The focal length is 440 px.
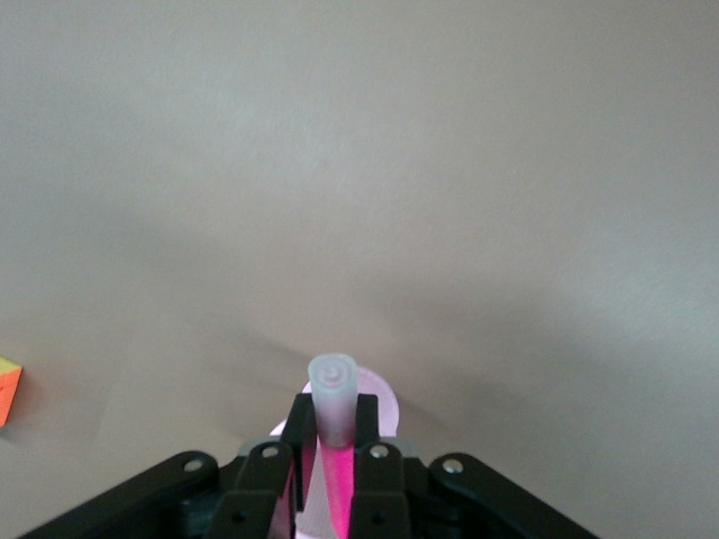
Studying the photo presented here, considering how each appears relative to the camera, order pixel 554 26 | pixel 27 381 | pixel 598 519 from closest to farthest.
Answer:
pixel 554 26 < pixel 598 519 < pixel 27 381

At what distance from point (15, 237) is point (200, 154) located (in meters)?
0.178

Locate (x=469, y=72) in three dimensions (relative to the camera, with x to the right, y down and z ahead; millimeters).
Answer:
(78, -148, 318)

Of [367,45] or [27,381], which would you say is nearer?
[367,45]

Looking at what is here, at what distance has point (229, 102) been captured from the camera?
0.336 m

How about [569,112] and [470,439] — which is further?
[470,439]

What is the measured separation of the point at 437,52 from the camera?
1.044 feet

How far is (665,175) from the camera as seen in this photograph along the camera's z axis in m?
0.313

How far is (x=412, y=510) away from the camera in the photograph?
0.109 metres

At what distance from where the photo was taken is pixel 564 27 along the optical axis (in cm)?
30.9

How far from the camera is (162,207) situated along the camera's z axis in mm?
350

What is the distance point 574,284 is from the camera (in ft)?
1.073

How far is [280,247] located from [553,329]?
22.0cm

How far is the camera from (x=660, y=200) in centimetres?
31.5

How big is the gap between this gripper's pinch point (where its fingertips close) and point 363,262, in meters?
0.190

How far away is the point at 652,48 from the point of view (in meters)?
0.305

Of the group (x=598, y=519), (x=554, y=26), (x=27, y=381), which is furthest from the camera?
(x=27, y=381)

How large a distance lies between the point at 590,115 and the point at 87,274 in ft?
1.362

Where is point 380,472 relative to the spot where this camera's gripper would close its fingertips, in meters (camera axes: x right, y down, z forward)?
(0.015, -0.012, -0.054)

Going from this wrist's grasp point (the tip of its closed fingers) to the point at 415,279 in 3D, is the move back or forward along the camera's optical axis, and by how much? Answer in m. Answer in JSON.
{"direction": "forward", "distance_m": 0.173}

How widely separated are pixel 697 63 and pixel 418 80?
7.63 inches

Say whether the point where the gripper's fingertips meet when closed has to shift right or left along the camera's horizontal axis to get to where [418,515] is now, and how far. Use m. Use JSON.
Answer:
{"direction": "right", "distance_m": 0.024}

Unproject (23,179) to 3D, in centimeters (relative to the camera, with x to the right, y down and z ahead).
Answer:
(-28.1, -7.9, 35.7)

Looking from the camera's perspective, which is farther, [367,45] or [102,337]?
[102,337]

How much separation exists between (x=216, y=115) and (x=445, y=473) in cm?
31.8

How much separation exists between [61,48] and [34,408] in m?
0.303

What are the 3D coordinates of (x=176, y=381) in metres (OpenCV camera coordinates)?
(-0.156, 0.090, 0.364)
